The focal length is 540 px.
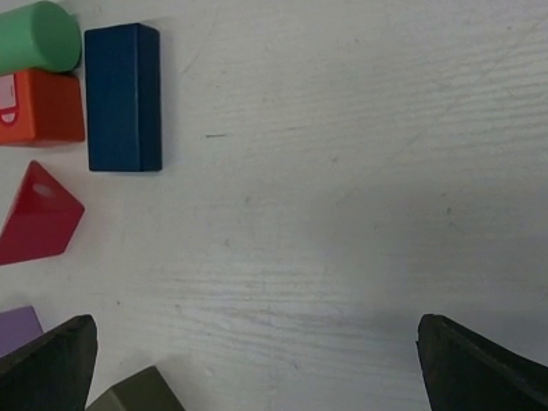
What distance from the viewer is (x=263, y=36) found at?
0.208 meters

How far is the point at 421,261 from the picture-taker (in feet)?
0.614

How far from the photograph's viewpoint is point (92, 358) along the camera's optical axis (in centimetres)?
14.3

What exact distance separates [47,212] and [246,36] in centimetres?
11.4

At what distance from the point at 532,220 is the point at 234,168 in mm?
110

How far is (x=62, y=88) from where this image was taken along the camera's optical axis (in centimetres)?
23.7

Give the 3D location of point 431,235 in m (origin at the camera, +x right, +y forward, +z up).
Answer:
(0.054, 0.185, -0.011)

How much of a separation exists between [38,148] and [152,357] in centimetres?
11.6

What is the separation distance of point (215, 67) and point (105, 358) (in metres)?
0.145

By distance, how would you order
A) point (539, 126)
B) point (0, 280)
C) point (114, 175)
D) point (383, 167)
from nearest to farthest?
point (539, 126)
point (383, 167)
point (114, 175)
point (0, 280)

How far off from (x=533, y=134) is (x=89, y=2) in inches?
7.50

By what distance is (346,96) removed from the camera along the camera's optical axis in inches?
7.70

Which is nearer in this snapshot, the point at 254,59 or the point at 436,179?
the point at 436,179

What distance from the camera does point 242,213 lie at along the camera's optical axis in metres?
0.216

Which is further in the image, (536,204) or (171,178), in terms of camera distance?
(171,178)

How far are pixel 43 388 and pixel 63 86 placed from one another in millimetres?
163

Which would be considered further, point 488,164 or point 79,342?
point 488,164

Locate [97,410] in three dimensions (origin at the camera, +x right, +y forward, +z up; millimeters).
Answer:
(-74, 218, -86)

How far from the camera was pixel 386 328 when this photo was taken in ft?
0.637

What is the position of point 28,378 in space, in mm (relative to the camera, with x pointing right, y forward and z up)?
(-48, 101, -34)

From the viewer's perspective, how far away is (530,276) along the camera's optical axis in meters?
0.173

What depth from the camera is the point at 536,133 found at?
0.559 feet

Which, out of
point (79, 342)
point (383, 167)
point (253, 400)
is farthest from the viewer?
point (253, 400)
